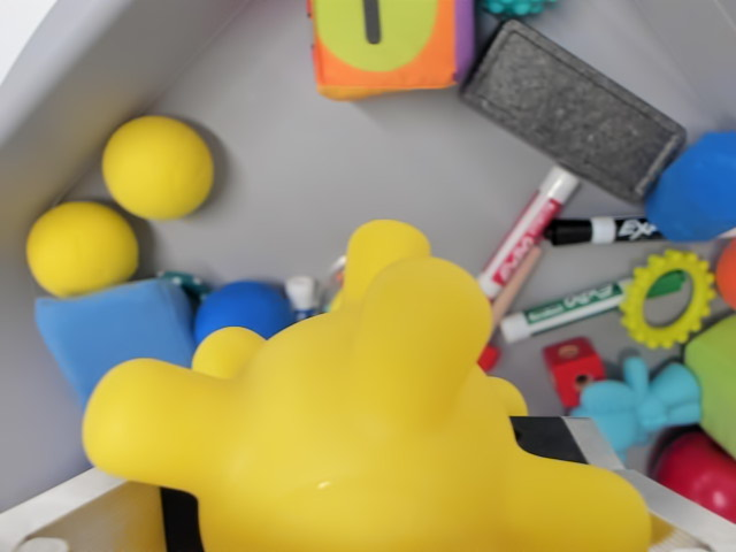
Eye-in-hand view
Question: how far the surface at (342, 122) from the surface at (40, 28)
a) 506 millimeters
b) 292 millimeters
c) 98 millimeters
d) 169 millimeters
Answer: d

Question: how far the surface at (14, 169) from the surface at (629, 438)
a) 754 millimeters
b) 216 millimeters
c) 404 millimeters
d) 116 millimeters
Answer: c

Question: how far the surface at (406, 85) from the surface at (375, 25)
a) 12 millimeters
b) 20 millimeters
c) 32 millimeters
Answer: c

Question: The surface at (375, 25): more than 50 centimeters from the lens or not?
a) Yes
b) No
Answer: b

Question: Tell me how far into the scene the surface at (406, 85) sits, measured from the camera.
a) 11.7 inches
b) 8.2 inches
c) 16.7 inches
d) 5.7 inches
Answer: a

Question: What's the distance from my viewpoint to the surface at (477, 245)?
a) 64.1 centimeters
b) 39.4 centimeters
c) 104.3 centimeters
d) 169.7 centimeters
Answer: b

